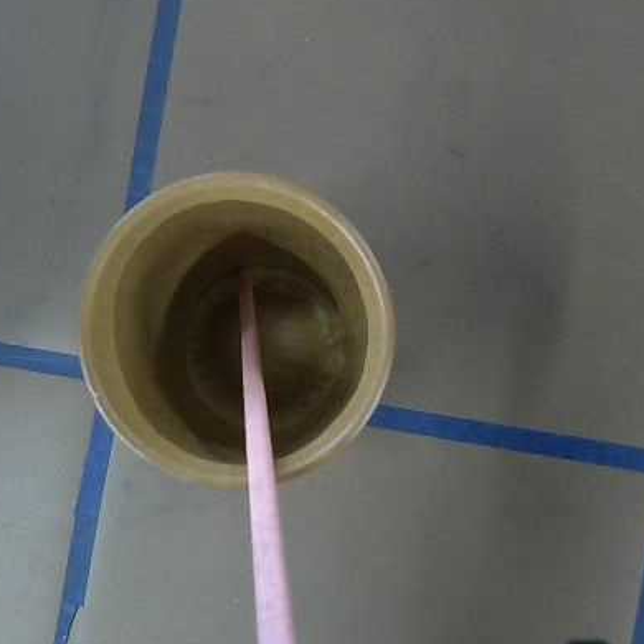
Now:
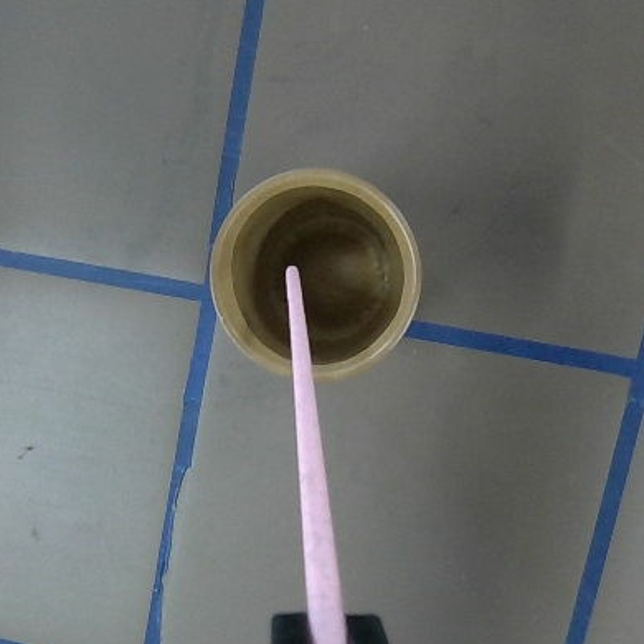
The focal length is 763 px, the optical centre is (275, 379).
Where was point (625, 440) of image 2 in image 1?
out of view
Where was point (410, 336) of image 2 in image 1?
[374, 424]
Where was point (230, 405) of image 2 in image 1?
[137, 519]
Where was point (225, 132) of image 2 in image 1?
[131, 167]
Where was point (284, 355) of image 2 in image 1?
[196, 450]
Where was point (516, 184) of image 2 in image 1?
[500, 230]
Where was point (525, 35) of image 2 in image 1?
[504, 50]
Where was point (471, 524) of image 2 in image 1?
out of view
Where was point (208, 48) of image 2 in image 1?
[110, 64]
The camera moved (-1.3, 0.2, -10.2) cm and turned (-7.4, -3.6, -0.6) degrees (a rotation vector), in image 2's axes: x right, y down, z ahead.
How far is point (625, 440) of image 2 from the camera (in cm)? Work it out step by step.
In image 1: out of view, so can't triangulate
Estimated depth ≈ 41.4 cm
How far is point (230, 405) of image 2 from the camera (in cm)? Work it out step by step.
In image 1: (137, 519)
Lens distortion: small
Without the rotation = (137, 519) rotated by (7.4, 3.6, 0.6) degrees = (187, 417)
Shift in x = 187 - 230 = -43 px
Pixels from centre = 187 - 275 = -88 px
Depth = (focal length * move right - pixels from centre * move ahead) / shift = (763 * (-1.3) - (-88) * (-10.2)) / (-43) = (-991.9 - 897.6) / (-43) = -1889.5 / (-43) = 43.9 cm
